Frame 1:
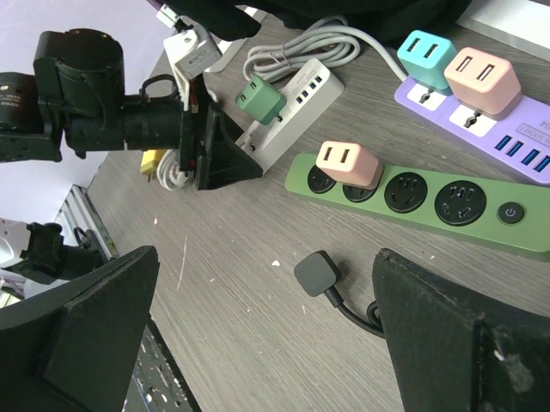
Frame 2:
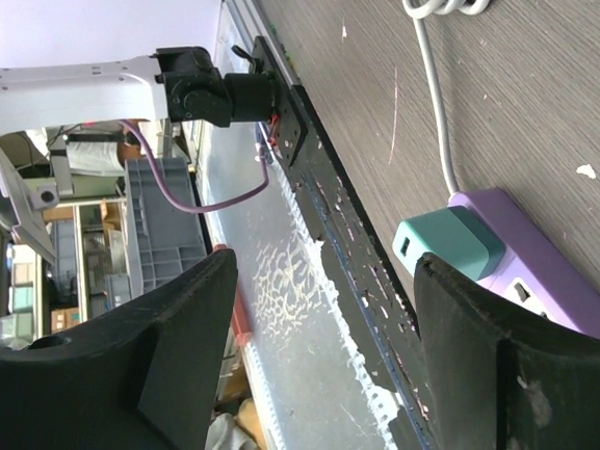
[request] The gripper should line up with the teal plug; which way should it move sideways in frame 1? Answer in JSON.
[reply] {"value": "right"}
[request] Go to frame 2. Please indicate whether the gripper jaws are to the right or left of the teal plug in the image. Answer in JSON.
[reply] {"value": "left"}
